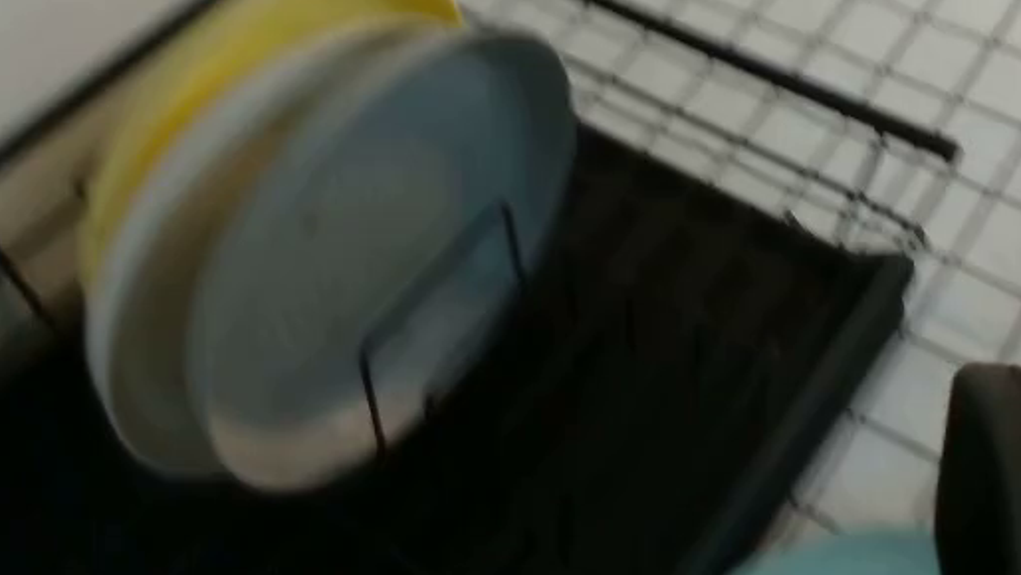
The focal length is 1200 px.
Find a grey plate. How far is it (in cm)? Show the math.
Position in the image: (451, 127)
Opposite edges: (220, 459), (534, 40)
Apparent size = √((534 - 220)² + (459 - 40)²) = 524 px
True size ≈ 18.1 cm
Depth = focal length · true size / apparent size = 1200 · 18.1 / 524 = 41.5 cm
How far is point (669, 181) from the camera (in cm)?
57.2
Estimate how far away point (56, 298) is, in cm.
50.0
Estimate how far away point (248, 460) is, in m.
0.423
